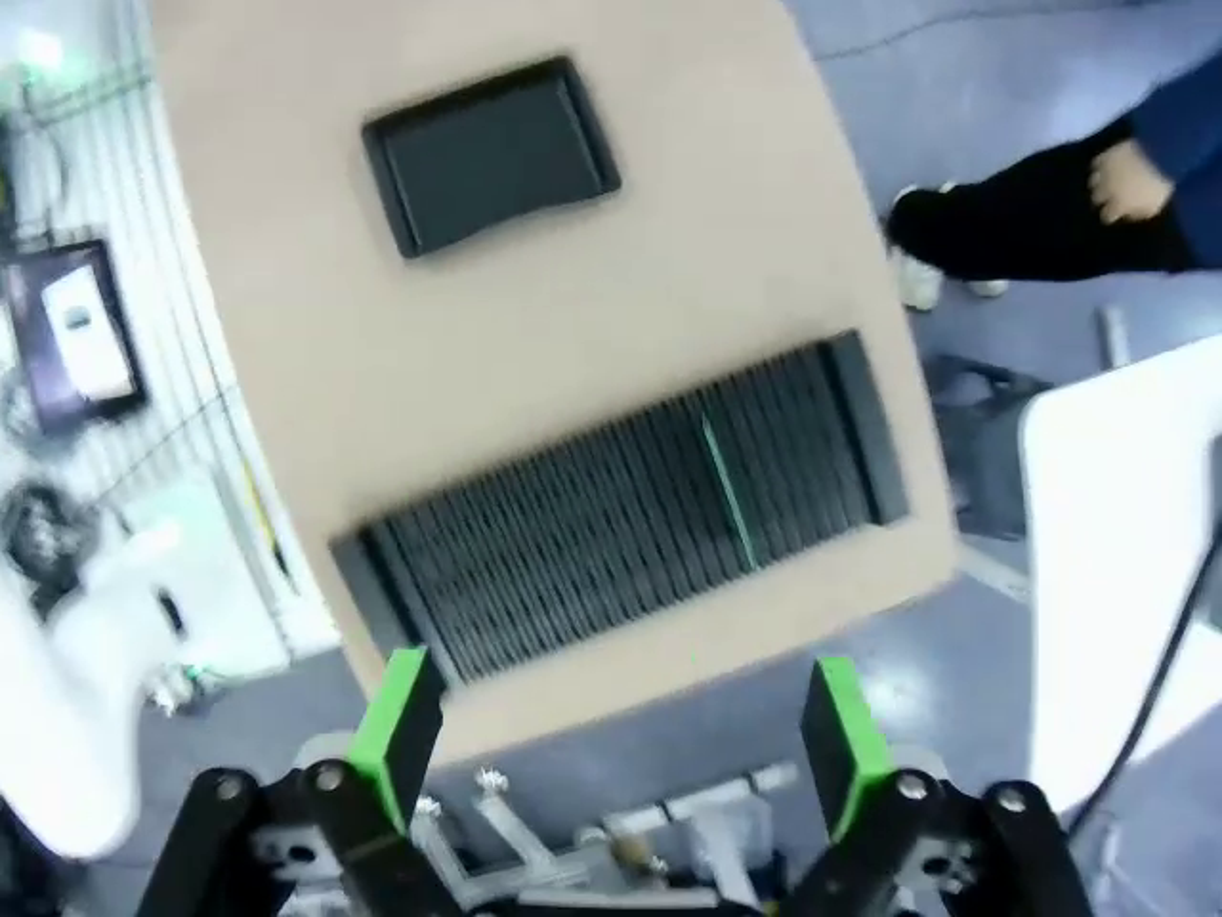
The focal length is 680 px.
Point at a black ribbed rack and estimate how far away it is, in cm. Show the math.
Position in the image: (625, 520)
Endpoints: (368, 618), (883, 420)
Apparent size = √((883 - 368)² + (618 - 420)²) = 552 px
Real size ≈ 47.7 cm
Depth = focal length · real size / apparent size = 680 · 47.7 / 552 = 58.8 cm
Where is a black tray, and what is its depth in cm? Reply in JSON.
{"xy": [510, 144], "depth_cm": 53.8}
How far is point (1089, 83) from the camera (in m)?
1.43
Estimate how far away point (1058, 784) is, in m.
0.74
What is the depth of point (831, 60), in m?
1.37
